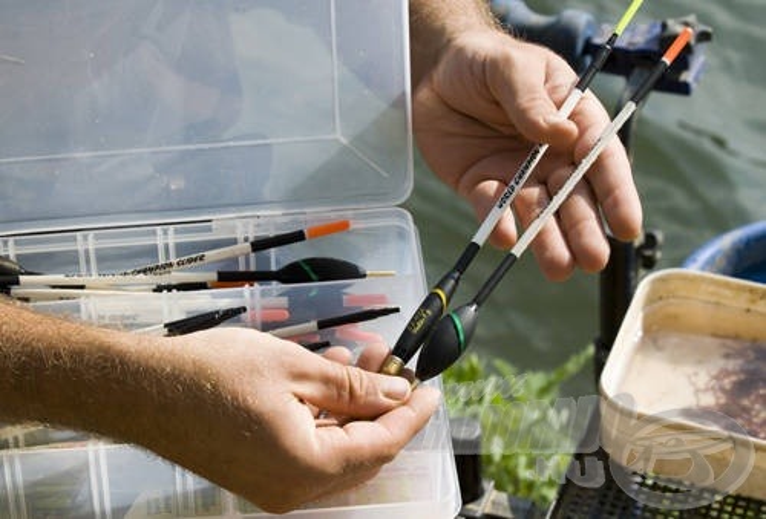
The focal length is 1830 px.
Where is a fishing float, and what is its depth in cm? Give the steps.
Position in the image: (468, 313)
Edges: (419, 380), (688, 28)
Span in the image = √((688 − 419)² + (380 − 28)²) = 443 px
Physical span ≈ 25.0 cm
Depth = focal length × physical span ÷ span in the image = 1830 × 25.0 ÷ 443 = 103.3 cm
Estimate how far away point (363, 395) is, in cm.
99.6
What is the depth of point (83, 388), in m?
0.976
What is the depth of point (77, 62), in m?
1.179
